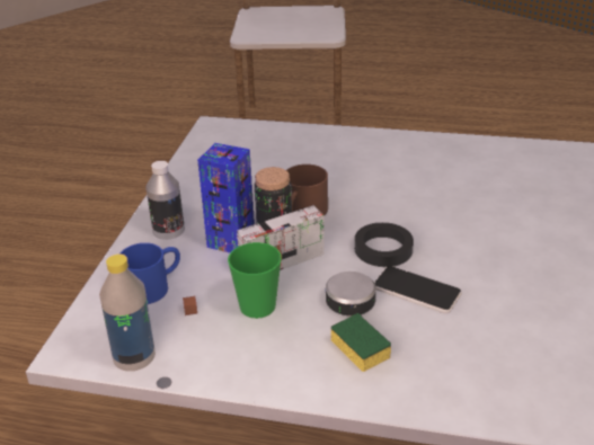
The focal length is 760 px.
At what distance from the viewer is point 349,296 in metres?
1.26

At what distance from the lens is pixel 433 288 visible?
1.31 meters

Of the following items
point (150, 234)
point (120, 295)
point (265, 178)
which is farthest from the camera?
point (150, 234)

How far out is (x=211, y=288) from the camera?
1.34 metres

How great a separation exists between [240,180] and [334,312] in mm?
286

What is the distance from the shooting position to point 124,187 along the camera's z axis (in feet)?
9.34

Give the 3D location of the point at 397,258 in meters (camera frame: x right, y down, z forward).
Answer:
(0.180, 0.065, 1.370)

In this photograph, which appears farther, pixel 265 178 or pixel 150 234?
pixel 150 234

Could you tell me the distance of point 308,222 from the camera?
1351 millimetres

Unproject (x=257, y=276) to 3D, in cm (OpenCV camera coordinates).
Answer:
(-6.3, 8.6, 120.5)

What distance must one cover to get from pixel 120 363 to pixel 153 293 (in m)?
0.16

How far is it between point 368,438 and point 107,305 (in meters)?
0.96

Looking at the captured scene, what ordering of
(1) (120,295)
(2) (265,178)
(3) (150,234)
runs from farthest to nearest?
1. (3) (150,234)
2. (2) (265,178)
3. (1) (120,295)

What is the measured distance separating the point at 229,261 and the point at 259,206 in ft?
0.62

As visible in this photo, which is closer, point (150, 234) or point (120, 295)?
point (120, 295)

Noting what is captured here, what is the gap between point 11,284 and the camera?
2.38m

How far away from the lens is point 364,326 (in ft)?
3.95

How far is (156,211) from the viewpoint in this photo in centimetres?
142.9

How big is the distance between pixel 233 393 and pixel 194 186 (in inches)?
23.71

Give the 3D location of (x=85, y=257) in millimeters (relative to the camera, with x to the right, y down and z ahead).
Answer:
(-700, 115, 2489)

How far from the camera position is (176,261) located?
1351 mm

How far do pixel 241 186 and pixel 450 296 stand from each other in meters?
0.41
